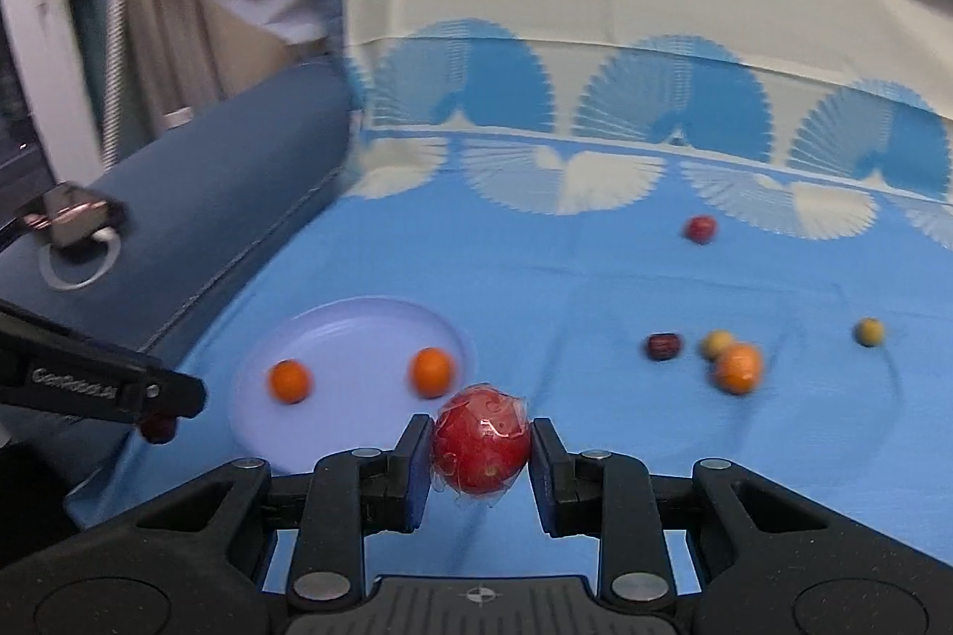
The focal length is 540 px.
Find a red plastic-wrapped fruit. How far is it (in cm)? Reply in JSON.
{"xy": [482, 449], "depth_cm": 12.7}
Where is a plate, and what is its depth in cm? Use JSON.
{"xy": [343, 325], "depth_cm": 48.1}
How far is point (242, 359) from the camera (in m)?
0.463
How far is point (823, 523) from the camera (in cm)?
6.5
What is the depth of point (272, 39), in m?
0.983
